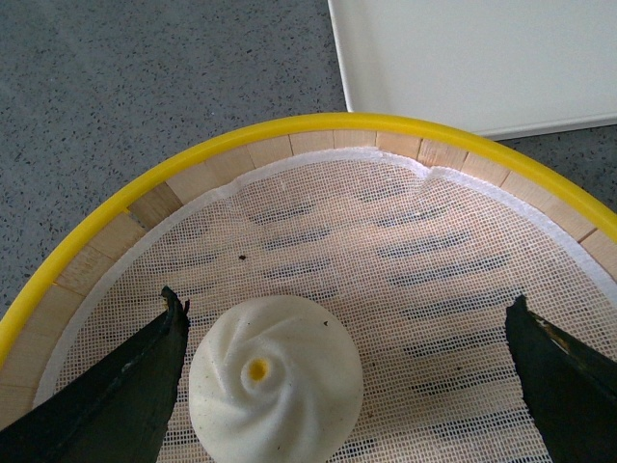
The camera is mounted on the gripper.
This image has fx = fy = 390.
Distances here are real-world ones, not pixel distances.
d(the spot at x=597, y=305, the spot at x=344, y=40): 8 inches.
straight-line distance the spot at x=159, y=386 to the spot at x=573, y=368: 3 inches.
farther one between the spot at x=597, y=305 and the spot at x=284, y=86: The spot at x=284, y=86.
the spot at x=573, y=368 camera distance: 3 inches.
